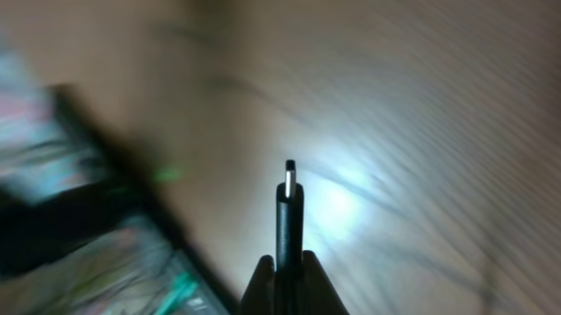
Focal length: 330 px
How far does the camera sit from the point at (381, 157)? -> In camera coordinates, the point at (381, 157) has a depth of 23.0 cm.
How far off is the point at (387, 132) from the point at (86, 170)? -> Straight-line distance, the point at (86, 170) to the point at (387, 132): 36.9 cm.
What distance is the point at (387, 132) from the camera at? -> The camera sees the point at (387, 132) at a depth of 22.4 cm.
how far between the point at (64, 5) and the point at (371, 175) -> The real-world distance between the point at (64, 5) and the point at (371, 175) is approximately 43.5 cm.
